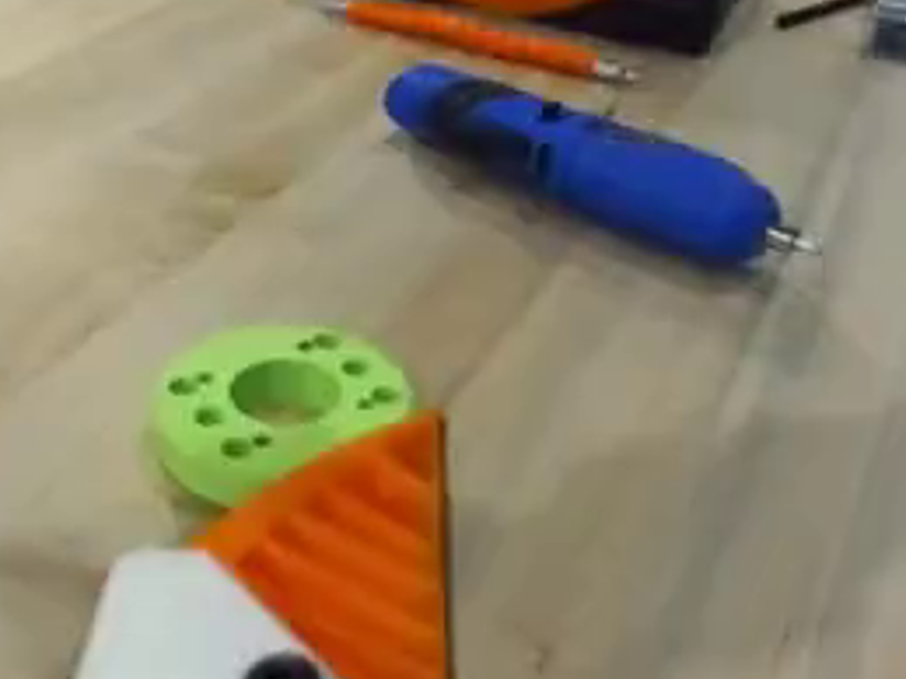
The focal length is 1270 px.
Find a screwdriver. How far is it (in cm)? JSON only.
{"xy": [673, 194], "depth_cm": 56.0}
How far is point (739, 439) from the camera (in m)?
0.47
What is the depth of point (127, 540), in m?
0.40
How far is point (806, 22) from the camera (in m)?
0.85
